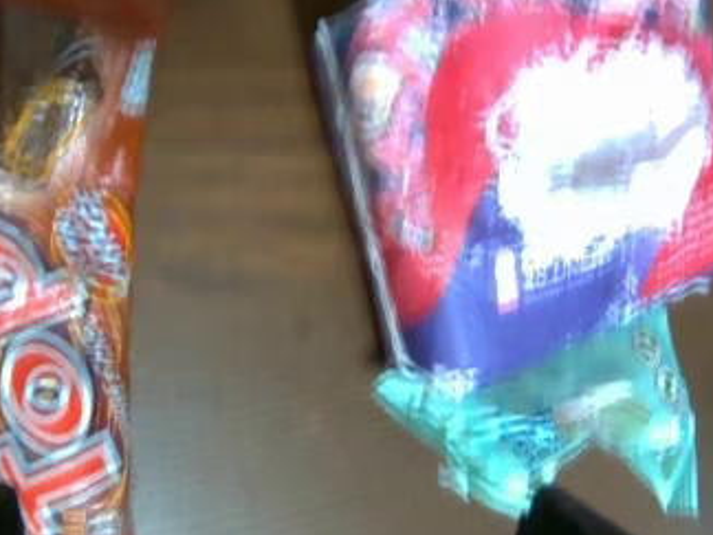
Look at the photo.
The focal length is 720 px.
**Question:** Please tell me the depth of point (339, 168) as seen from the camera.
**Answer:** 9.7 in

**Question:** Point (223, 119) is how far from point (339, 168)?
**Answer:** 1.7 in

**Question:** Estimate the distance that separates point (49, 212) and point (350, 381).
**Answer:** 4.8 in

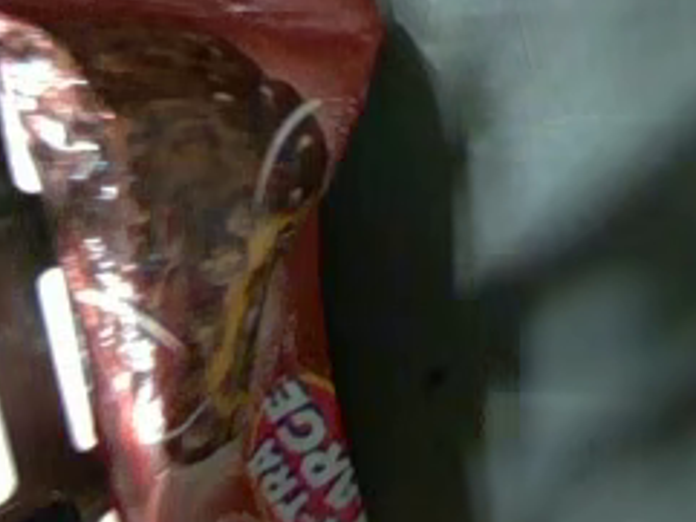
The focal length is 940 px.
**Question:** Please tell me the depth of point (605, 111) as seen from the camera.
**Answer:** 4.9 in

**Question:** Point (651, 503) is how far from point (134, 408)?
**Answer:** 3.0 in

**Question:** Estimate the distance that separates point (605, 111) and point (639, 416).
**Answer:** 1.8 in

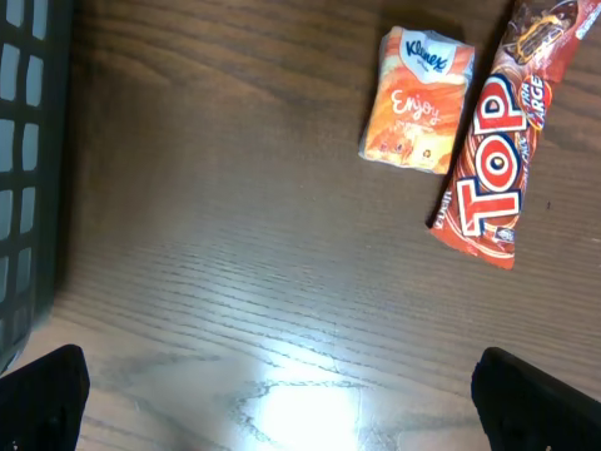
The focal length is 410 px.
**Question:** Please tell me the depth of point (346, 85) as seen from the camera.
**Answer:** 10.4 in

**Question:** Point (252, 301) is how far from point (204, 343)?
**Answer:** 1.9 in

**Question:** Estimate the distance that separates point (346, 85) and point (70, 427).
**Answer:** 9.3 in

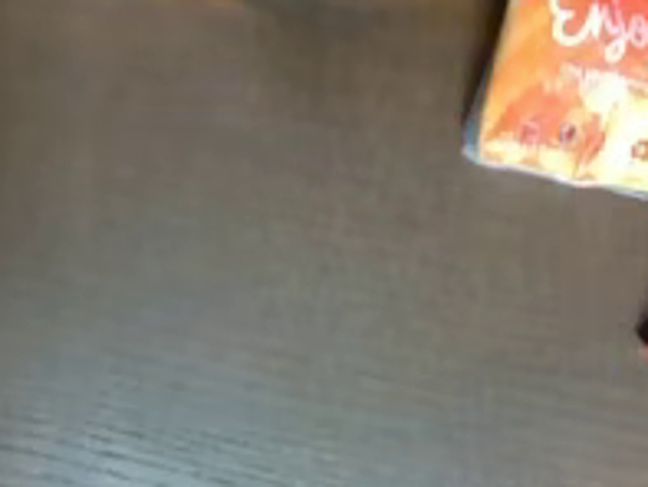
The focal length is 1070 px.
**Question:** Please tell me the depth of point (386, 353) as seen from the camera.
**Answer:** 10.9 in

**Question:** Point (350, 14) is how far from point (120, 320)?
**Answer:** 3.8 in

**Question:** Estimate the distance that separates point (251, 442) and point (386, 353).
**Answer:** 1.7 in

